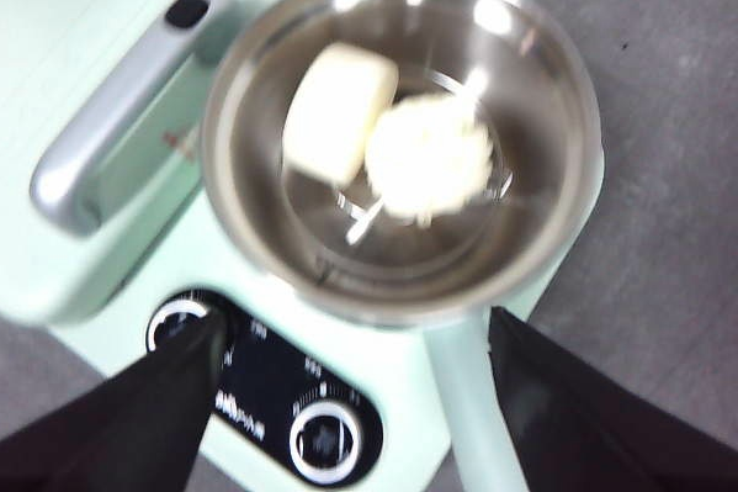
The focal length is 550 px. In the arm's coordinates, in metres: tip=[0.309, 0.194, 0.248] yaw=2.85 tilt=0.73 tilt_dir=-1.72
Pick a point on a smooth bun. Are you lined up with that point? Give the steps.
Smooth bun: pixel (338, 110)
Where the gripper would land if it went straight down: (392, 365)
Error right in the image: about -0.018 m
Error up in the image: about 0.100 m
Image right, in the arm's axes = (cos(yaw), sin(yaw)) = (cos(2.85), sin(2.85)) = (-0.958, 0.287)
Image up, in the arm's axes = (-sin(yaw), cos(yaw)) = (-0.287, -0.958)
Move = error right * image right + error up * image up = -0.018 * (-0.958, 0.287) + 0.100 * (-0.287, -0.958) = (-0.011, -0.101) m
Goal = tip + move = (0.309, 0.194) + (-0.011, -0.101) = (0.298, 0.093) m
Distance to move = sqrt((-0.011)^2 + (-0.101)^2) = 0.102 m
Lined up (within 0.02 m)? 0.102 >= 0.02, so no
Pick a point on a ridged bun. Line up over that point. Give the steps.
Ridged bun: pixel (430, 158)
Where the gripper would land if it went straight down: (392, 365)
Error right in the image: about 0.021 m
Error up in the image: about 0.077 m
Image right, in the arm's axes = (cos(yaw), sin(yaw)) = (cos(2.85), sin(2.85)) = (-0.958, 0.287)
Image up, in the arm's axes = (-sin(yaw), cos(yaw)) = (-0.287, -0.958)
Move = error right * image right + error up * image up = 0.021 * (-0.958, 0.287) + 0.077 * (-0.287, -0.958) = (-0.042, -0.068) m
Goal = tip + move = (0.309, 0.194) + (-0.042, -0.068) = (0.267, 0.126) m
Distance to move = sqrt((-0.042)^2 + (-0.068)^2) = 0.080 m
Lined up to begin with (within 0.02 m)? 0.080 >= 0.02, so no
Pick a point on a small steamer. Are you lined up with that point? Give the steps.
Small steamer: pixel (398, 135)
Where the gripper would land if it went straight down: (392, 365)
Error right in the image: about 0.007 m
Error up in the image: about 0.087 m
Image right, in the arm's axes = (cos(yaw), sin(yaw)) = (cos(2.85), sin(2.85)) = (-0.958, 0.287)
Image up, in the arm's axes = (-sin(yaw), cos(yaw)) = (-0.287, -0.958)
Move = error right * image right + error up * image up = 0.007 * (-0.958, 0.287) + 0.087 * (-0.287, -0.958) = (-0.032, -0.081) m
Goal = tip + move = (0.309, 0.194) + (-0.032, -0.081) = (0.277, 0.113) m
Distance to move = sqrt((-0.032)^2 + (-0.081)^2) = 0.087 m
Lined up (within 0.02 m)? 0.087 >= 0.02, so no
